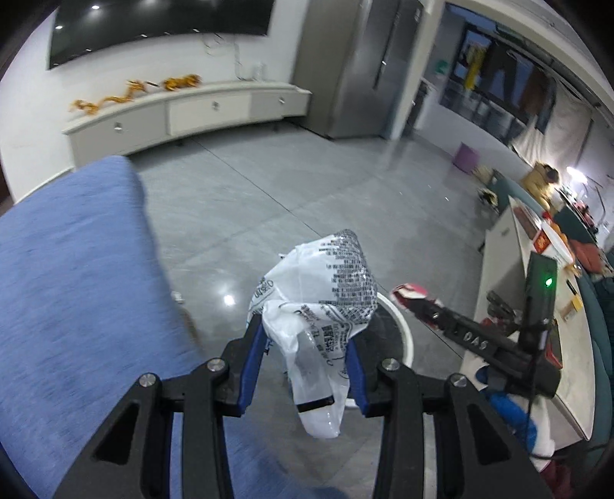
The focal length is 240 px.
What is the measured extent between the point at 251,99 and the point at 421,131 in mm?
2994

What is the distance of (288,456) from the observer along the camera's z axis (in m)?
0.423

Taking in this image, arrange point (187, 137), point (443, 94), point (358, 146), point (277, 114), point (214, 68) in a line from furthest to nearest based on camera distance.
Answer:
1. point (443, 94)
2. point (358, 146)
3. point (277, 114)
4. point (187, 137)
5. point (214, 68)

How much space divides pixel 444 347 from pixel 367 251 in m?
0.513

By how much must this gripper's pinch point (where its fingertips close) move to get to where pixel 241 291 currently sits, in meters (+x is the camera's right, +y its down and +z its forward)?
(-0.199, 0.070, 0.595)

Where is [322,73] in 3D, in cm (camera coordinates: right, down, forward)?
(15.2, -151.0, 148.9)

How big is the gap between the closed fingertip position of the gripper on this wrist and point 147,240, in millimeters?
189

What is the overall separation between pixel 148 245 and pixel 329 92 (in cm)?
192.0

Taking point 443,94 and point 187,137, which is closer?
point 187,137

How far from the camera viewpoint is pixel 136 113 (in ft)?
2.825

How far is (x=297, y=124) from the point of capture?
1938mm

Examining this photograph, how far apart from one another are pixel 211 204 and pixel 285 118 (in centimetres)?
147.9

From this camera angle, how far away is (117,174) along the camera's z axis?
10.27 inches

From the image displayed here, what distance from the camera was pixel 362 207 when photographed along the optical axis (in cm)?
120.6

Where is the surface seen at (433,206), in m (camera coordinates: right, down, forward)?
(0.924, -0.368, 1.460)

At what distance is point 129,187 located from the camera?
25.0cm

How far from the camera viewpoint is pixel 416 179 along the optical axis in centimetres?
172.1

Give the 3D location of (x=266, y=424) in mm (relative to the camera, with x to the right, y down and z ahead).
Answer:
(-91, 412, 472)

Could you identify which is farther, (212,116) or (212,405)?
(212,116)

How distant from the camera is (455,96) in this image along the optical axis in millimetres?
2424

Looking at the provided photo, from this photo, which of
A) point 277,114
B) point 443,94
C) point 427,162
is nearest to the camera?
point 277,114

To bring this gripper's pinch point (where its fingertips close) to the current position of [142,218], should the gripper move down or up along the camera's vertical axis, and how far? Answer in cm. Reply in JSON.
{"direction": "up", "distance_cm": 8.1}

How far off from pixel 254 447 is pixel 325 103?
2.073 metres

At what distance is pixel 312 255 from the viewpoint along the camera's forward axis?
0.380 ft

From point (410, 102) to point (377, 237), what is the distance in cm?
217.8

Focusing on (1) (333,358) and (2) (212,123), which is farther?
(2) (212,123)

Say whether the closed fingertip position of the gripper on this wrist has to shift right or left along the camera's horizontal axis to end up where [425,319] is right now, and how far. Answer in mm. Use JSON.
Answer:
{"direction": "right", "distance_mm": 126}
